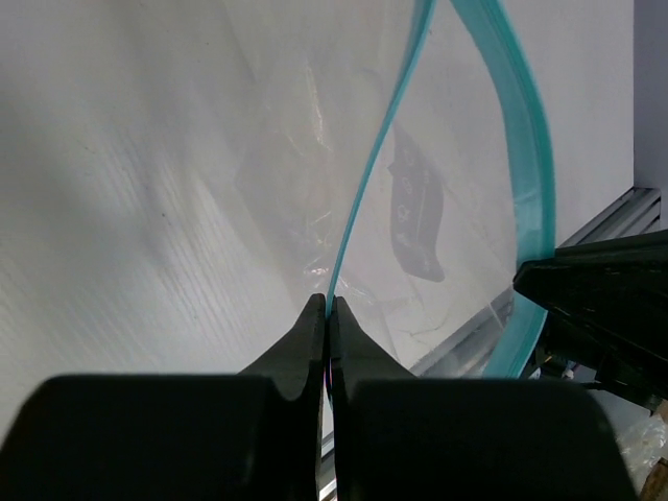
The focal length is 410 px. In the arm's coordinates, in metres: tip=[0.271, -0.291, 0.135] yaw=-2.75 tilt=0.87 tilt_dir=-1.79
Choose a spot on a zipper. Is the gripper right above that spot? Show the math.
Zipper: pixel (368, 172)
Going straight down, the gripper lands at: (218, 253)
Offset right in the image ≈ 0.115 m
Offset up in the image ≈ 0.051 m
Image right, in the arm's axes = (cos(yaw), sin(yaw)) = (cos(-2.75), sin(-2.75)) = (-0.924, -0.382)
Image up, in the arm's axes = (-sin(yaw), cos(yaw)) = (0.382, -0.924)
Move = offset right * image right + offset up * image up = 0.115 * (-0.924, -0.382) + 0.051 * (0.382, -0.924) = (-0.087, -0.091) m
New position = tip + move = (0.271, -0.291) + (-0.087, -0.091) = (0.184, -0.382) m
Distance to move = sqrt((-0.087)^2 + (-0.091)^2) = 0.126 m
Lined up (within 0.02 m)? 0.126 >= 0.02, so no
